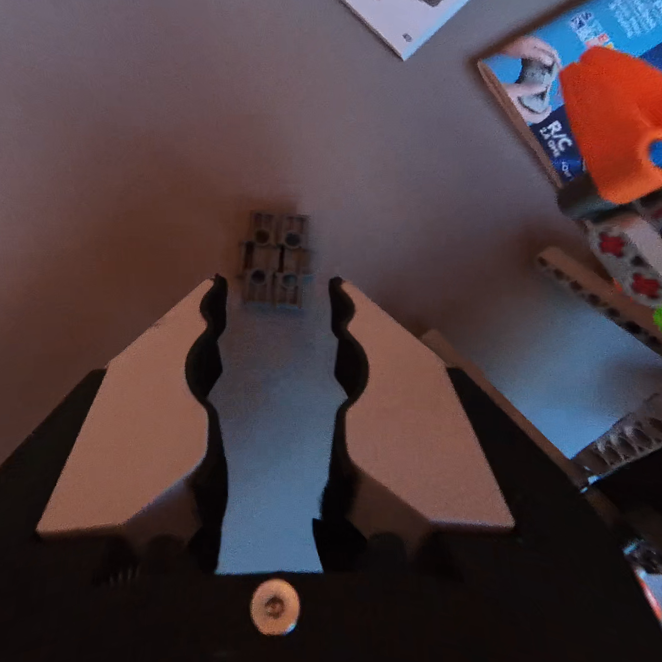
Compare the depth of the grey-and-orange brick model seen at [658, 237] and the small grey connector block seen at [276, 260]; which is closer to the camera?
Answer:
The grey-and-orange brick model.
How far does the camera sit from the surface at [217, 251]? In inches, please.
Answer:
6.5 in.
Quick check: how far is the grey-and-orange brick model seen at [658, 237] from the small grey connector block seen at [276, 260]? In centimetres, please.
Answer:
11.8 cm.
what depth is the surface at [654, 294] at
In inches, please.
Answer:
2.8 in.
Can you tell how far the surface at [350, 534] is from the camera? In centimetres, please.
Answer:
16.8 cm.
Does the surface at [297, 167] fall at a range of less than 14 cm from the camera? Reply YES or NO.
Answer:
NO.
